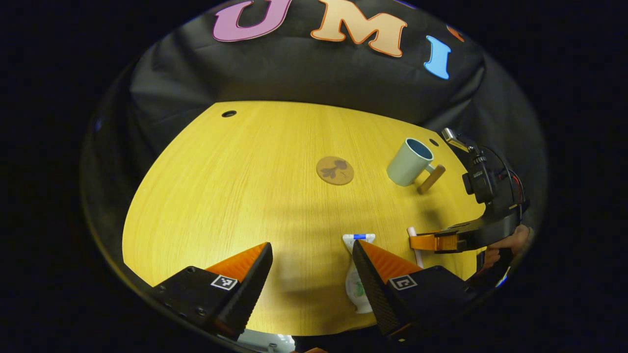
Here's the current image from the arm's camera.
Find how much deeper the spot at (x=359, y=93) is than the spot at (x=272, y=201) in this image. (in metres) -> 0.229
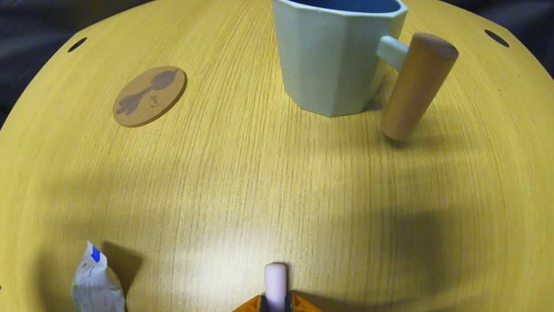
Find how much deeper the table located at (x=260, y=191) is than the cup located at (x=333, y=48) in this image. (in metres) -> 0.036
